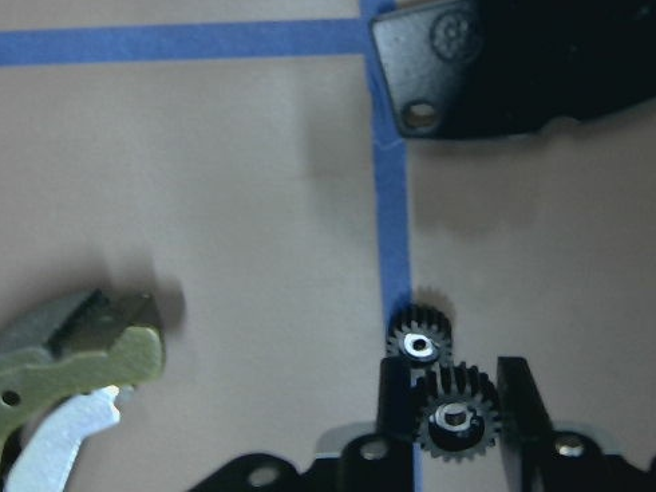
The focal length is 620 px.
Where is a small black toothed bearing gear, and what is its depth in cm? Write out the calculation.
Location: (457, 397)
Endpoints: (453, 365), (461, 459)
Size in pixels = sqrt((461 - 453)^2 + (459 - 365)^2) = 94 px
True size ≈ 2.0 cm
Depth = focal length * true size / size in pixels = 620 * 2.0 / 94 = 13.2 cm
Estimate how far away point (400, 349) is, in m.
0.199
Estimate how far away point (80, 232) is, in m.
0.198
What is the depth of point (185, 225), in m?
0.196
